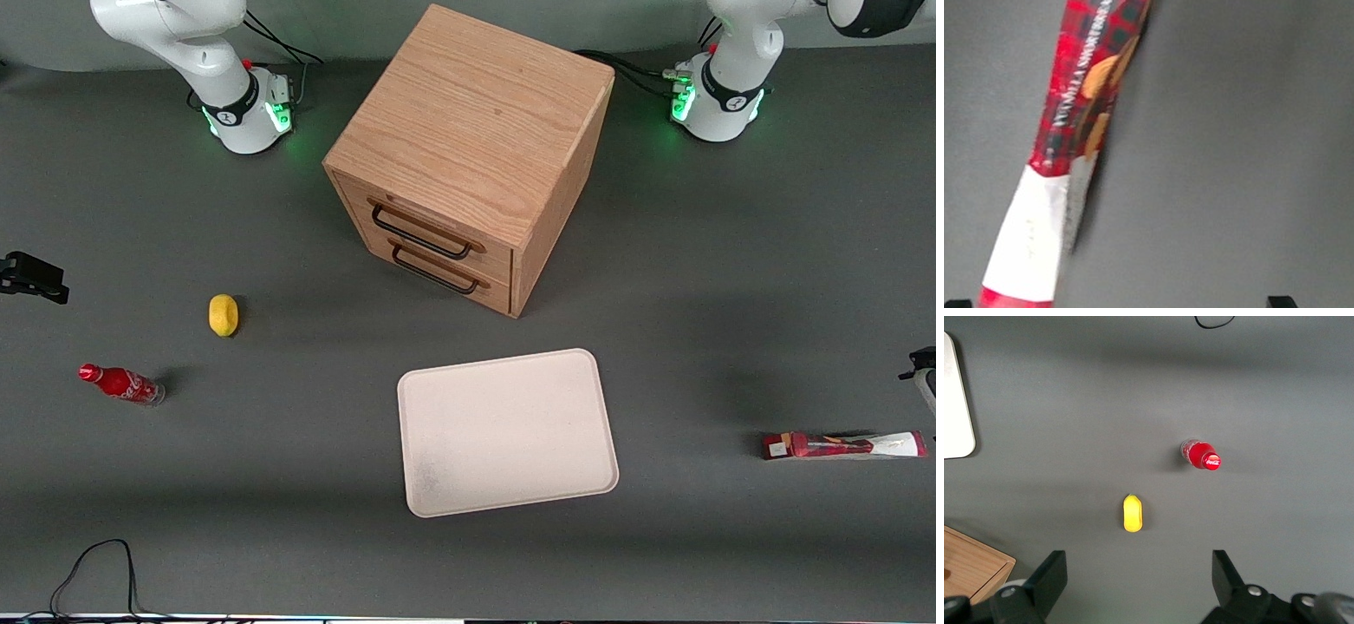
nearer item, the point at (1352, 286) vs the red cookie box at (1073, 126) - The red cookie box at (1073, 126)
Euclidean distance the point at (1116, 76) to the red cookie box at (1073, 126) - 66 millimeters
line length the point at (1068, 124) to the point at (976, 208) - 152 millimeters
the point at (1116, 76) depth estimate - 311 millimeters
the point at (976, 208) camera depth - 368 millimeters
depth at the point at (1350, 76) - 368 millimeters
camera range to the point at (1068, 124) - 254 millimeters
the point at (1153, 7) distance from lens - 347 millimeters
